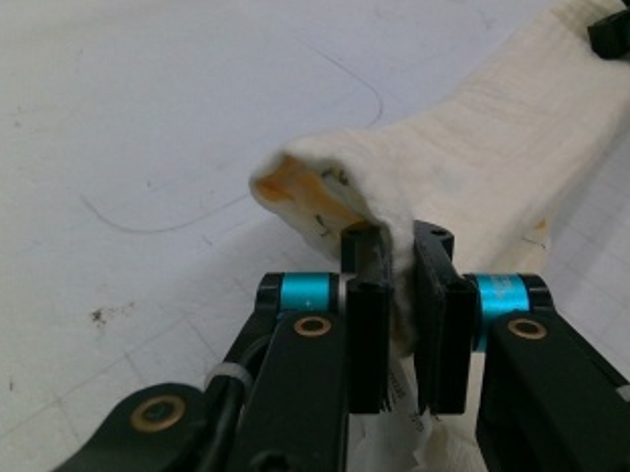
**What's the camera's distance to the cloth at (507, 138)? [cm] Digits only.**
20.0

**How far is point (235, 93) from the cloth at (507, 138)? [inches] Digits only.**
5.3

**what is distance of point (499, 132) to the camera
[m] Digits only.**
0.203

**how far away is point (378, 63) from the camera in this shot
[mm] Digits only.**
248

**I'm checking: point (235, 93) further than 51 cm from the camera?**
Nope

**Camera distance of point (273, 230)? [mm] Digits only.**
168

